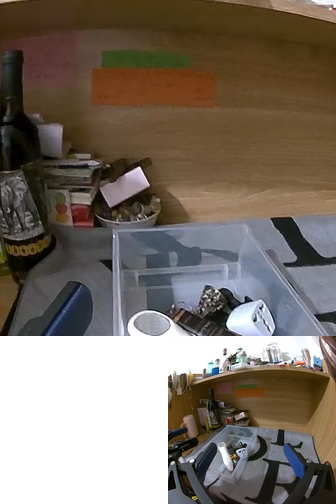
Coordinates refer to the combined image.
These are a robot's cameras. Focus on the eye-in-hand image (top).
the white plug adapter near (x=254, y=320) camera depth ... 26.0 cm.
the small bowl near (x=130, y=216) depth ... 46.1 cm.
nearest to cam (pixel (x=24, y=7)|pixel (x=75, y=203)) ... Pixel (x=24, y=7).
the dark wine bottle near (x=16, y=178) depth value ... 32.9 cm.
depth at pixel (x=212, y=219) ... 58.5 cm.
